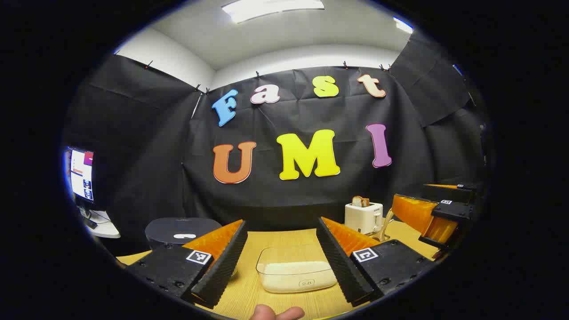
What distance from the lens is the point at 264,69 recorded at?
128.4cm

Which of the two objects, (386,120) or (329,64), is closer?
(386,120)

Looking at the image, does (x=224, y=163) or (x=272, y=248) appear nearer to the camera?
(x=272, y=248)

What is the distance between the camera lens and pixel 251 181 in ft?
2.463

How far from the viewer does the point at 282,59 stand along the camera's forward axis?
4.207 feet

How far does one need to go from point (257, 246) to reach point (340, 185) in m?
0.521

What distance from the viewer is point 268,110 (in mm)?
834

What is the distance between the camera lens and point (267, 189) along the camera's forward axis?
727mm

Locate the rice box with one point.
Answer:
(295, 270)

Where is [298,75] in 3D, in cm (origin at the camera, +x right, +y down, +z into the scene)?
(11.4, -69.7, 83.4)

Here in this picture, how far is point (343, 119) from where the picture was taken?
0.720 meters

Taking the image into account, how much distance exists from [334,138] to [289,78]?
59.8 centimetres

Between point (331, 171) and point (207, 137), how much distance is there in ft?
2.758

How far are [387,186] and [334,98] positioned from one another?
2.244 ft

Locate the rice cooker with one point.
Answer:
(180, 231)

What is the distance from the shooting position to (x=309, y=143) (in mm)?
730

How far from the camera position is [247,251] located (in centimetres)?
44.2

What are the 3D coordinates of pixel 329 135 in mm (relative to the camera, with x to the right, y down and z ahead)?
(250, -159, 716)

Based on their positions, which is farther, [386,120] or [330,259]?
[386,120]
